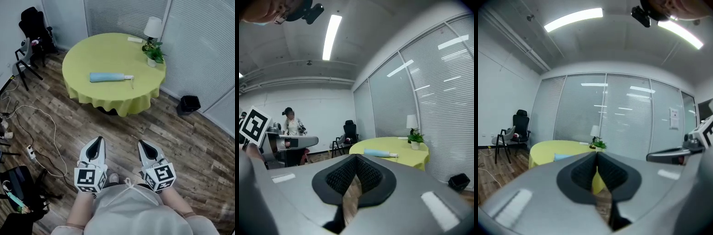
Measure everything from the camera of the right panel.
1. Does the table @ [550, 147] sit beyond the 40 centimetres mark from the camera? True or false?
true
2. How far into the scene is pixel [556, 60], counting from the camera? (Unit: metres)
1.896 metres
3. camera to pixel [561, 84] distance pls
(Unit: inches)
66.1 inches
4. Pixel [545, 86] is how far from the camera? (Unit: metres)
1.788 metres
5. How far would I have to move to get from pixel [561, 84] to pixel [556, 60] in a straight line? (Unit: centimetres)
132.3 centimetres
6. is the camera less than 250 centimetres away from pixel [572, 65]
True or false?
true
